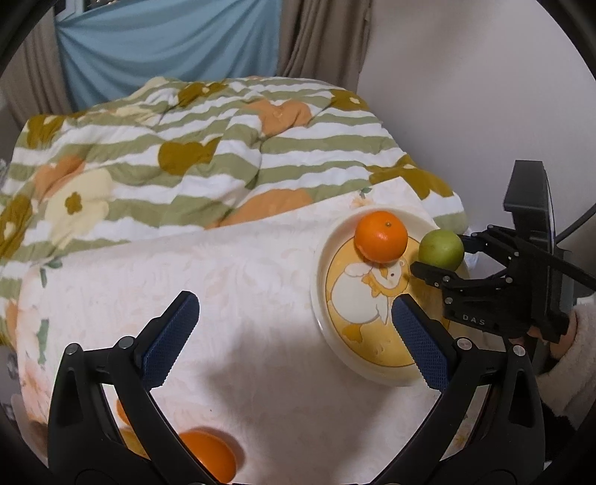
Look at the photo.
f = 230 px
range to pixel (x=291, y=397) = 16 cm
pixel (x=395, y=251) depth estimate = 22 cm
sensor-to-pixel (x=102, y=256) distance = 21 cm
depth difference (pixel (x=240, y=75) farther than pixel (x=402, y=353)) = 92 cm
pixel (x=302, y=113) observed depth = 72 cm
